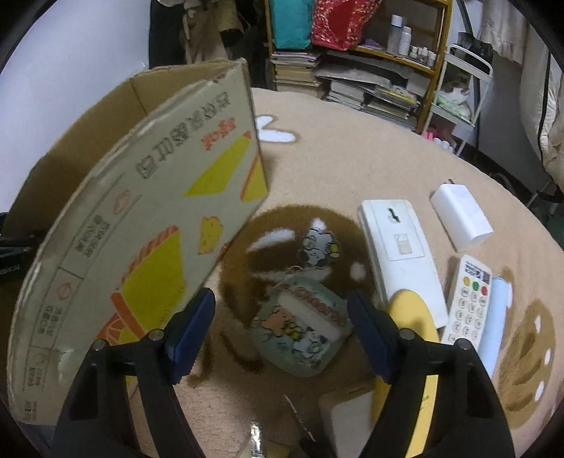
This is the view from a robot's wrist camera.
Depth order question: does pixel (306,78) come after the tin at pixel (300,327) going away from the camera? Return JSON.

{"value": true}

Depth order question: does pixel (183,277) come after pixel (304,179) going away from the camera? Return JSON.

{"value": false}

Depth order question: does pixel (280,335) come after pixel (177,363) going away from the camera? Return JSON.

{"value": true}

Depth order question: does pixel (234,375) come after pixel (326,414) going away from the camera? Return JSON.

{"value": true}

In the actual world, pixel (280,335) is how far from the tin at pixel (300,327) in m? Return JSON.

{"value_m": 0.012}

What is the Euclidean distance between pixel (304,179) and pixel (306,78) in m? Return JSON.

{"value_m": 0.802}

